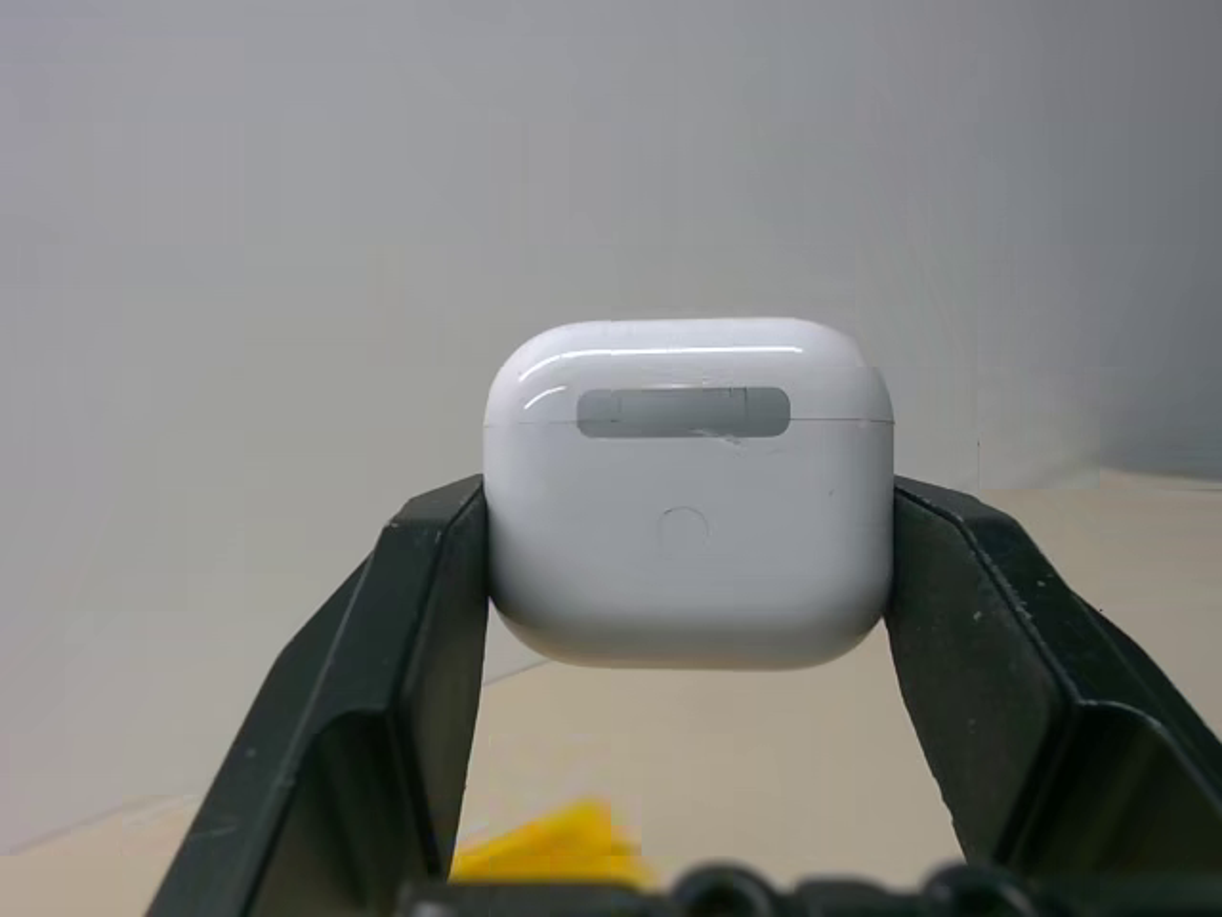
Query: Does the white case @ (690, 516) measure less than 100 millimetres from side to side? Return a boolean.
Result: True
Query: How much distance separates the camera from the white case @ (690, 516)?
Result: The range from the camera to the white case @ (690, 516) is 87 millimetres.
